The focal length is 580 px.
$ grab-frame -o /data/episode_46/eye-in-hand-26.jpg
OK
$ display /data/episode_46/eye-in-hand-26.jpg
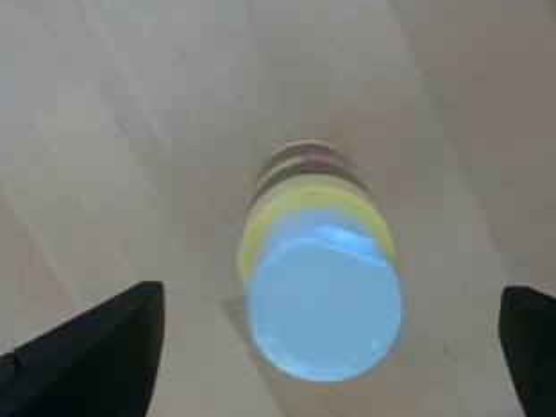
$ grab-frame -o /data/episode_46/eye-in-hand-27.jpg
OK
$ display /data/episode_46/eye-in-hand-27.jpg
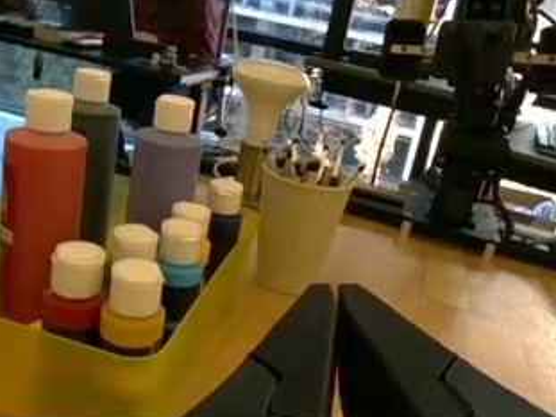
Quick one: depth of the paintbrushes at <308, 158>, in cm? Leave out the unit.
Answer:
49.2
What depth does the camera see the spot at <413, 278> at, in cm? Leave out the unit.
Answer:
62.0
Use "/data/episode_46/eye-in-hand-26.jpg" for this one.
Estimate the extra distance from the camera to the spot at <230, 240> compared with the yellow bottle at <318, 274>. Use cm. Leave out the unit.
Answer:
10.2
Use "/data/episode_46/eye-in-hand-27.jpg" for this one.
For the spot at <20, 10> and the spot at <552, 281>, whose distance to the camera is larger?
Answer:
spot at <20, 10>
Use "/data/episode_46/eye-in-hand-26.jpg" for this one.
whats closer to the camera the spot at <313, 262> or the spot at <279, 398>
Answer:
spot at <313, 262>
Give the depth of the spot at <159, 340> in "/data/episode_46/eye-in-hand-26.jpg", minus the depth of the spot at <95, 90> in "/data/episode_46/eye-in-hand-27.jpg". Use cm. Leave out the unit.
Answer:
-35.0
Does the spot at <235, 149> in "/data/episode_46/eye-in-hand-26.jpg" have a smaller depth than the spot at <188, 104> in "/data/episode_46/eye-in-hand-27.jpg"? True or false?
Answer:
true
